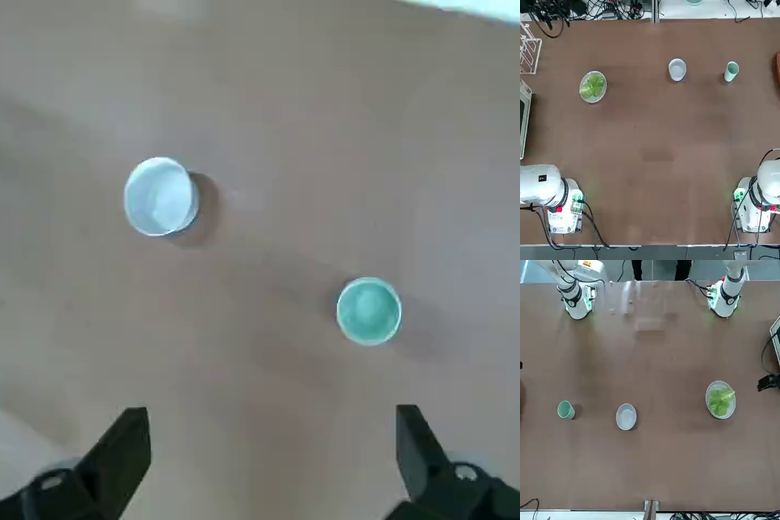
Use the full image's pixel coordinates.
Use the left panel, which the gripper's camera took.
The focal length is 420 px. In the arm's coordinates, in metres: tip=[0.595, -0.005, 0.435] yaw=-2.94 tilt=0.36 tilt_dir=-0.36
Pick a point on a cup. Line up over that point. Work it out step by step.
Cup: pixel (368, 310)
Where the gripper would land: (388, 326)
Error right in the image ≈ -0.028 m
Error up in the image ≈ 0.019 m
Image right, in the arm's axes = (cos(yaw), sin(yaw)) = (cos(-2.94), sin(-2.94)) = (-0.980, -0.200)
Image up, in the arm's axes = (-sin(yaw), cos(yaw)) = (0.200, -0.980)
Move = error right · image right + error up · image up = -0.028 · (-0.980, -0.200) + 0.019 · (0.200, -0.980) = (0.031, -0.013) m
New position = tip + move = (0.595, -0.005) + (0.031, -0.013) = (0.626, -0.018) m
Length of the move = √(0.031² + (-0.013)²) = 0.034 m
Lined up before the move (within 0.02 m)? 0.034 ≥ 0.02, so no
